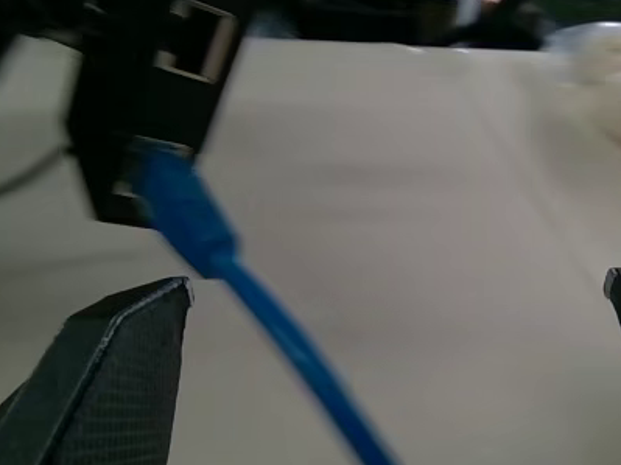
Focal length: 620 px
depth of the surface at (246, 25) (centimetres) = 13.6
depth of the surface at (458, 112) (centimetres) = 53.7
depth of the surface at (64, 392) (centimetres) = 6.5
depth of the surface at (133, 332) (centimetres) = 7.8
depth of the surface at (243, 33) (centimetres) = 13.7
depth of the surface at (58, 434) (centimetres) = 6.1
